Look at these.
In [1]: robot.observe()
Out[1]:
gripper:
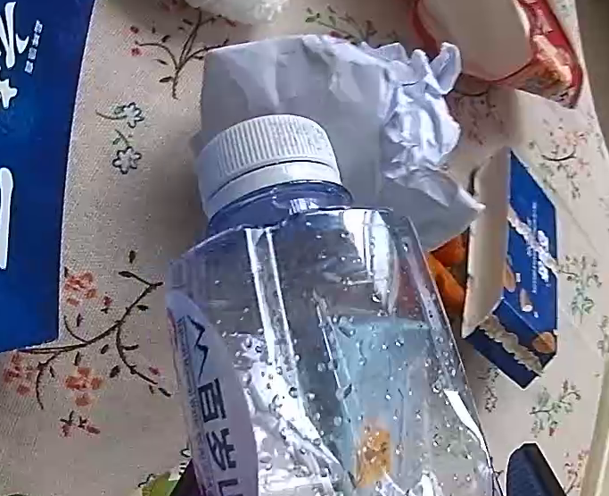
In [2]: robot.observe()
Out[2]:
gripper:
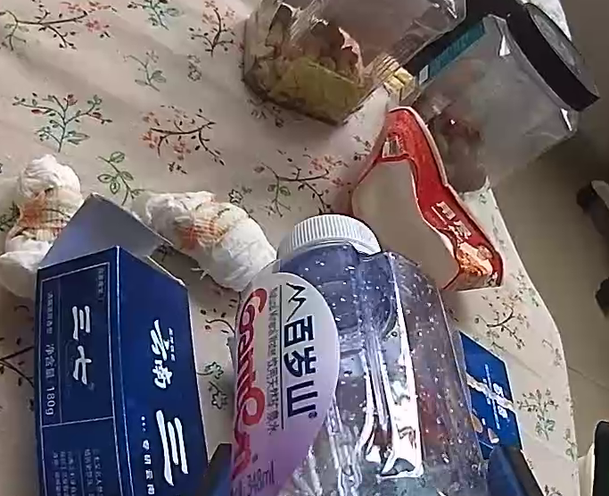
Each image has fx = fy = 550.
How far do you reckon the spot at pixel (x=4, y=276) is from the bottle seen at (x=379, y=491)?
18.7cm
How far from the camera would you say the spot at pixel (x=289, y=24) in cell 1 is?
20.7cm
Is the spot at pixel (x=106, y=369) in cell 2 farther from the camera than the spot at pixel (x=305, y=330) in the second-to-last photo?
Yes
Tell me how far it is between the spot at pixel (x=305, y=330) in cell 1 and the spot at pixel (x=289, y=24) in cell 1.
15.1cm
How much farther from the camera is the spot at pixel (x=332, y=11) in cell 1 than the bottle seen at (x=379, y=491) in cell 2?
12.6cm
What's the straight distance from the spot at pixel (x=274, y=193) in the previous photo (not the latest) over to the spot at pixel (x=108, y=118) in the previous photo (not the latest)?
8.1cm
